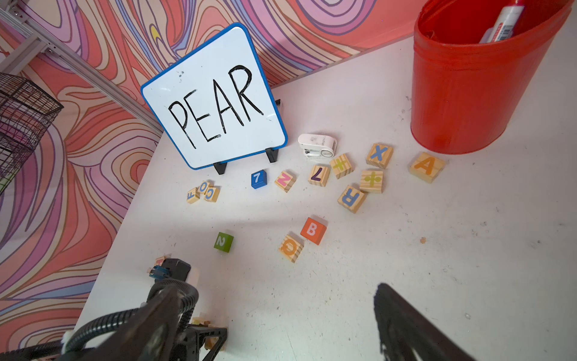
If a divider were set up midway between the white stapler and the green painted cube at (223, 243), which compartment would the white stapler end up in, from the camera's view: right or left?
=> right
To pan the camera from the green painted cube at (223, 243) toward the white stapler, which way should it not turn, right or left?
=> left
